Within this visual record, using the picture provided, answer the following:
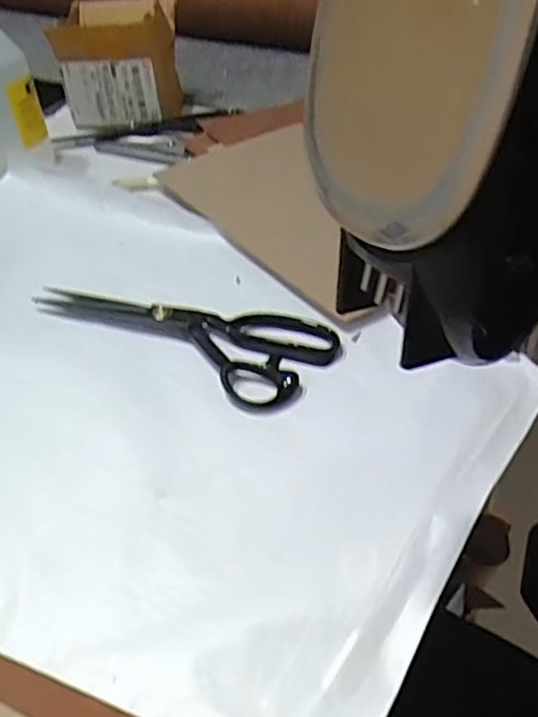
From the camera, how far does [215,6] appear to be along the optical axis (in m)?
1.011

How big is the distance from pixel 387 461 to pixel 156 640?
0.167m

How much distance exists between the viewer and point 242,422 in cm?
45.3

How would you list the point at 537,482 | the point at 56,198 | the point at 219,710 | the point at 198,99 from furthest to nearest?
the point at 537,482 → the point at 198,99 → the point at 56,198 → the point at 219,710

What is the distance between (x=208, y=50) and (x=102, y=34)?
0.282 meters

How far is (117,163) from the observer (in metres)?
0.771

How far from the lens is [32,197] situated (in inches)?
27.64

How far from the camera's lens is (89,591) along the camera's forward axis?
36.9cm

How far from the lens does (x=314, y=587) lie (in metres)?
0.357

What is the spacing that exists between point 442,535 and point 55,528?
8.93 inches

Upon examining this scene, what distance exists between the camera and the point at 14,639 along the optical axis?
0.349 meters

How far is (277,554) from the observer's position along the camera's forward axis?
1.233 ft

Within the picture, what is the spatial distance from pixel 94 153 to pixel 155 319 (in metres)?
0.362

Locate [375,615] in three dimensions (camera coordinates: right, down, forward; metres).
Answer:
(0.054, 0.130, 0.340)

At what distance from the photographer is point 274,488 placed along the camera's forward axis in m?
0.410

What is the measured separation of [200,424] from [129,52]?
0.546m

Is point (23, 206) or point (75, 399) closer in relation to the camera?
point (75, 399)

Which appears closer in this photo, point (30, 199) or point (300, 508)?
point (300, 508)

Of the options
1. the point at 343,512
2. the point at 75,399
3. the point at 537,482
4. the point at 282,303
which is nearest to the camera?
the point at 343,512

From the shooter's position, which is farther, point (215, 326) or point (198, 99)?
point (198, 99)

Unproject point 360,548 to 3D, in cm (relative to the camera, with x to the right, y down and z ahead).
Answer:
(5.0, 10.4, 36.9)

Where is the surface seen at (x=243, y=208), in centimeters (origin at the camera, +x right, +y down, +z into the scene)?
(-2.3, -13.3, 60.0)

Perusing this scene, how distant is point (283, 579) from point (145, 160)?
1.800 ft
